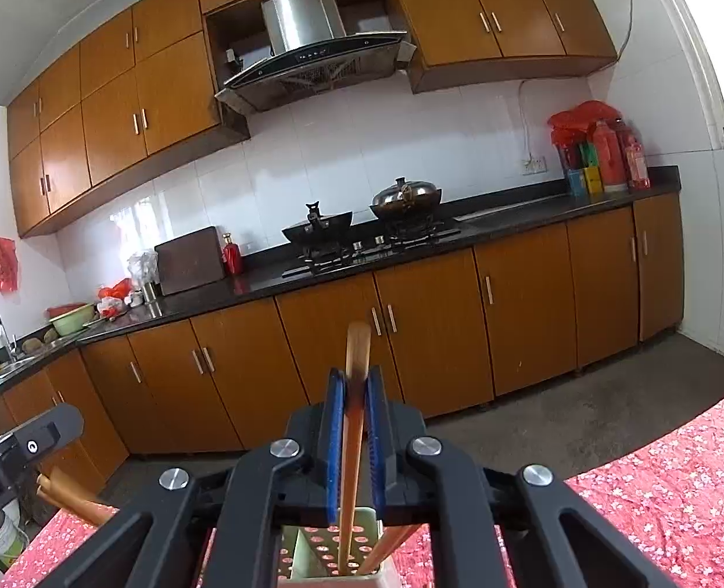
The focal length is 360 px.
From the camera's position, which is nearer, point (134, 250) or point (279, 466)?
point (279, 466)

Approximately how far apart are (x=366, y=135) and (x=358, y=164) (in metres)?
0.158

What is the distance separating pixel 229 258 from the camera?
5.759 ft

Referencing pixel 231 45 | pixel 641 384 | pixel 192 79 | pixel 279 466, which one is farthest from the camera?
pixel 231 45

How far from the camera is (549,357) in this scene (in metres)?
1.359

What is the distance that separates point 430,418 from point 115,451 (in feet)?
5.304

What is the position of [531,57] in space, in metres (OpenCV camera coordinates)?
(0.784, -1.072, 1.242)

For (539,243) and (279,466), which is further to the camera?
(539,243)

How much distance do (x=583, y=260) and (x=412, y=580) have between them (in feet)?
4.476

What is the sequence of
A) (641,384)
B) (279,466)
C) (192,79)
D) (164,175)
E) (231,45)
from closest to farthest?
(279,466) < (641,384) < (192,79) < (231,45) < (164,175)

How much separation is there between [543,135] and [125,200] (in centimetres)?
244.1

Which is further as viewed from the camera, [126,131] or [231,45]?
[231,45]

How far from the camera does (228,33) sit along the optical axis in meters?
1.439

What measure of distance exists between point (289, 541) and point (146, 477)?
1.707 metres

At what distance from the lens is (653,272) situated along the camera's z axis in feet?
4.068

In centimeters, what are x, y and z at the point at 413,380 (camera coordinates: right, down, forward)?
(20.4, 34.3, 138.4)

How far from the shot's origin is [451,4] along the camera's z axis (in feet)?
3.877

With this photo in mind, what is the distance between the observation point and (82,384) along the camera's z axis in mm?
1346

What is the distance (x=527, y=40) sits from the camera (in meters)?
1.210

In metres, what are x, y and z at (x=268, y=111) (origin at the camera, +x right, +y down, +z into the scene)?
(-0.487, -0.951, 1.660)

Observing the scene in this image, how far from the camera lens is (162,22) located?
3.887ft

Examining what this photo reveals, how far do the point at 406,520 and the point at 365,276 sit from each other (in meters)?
1.219

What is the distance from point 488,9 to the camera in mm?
1178
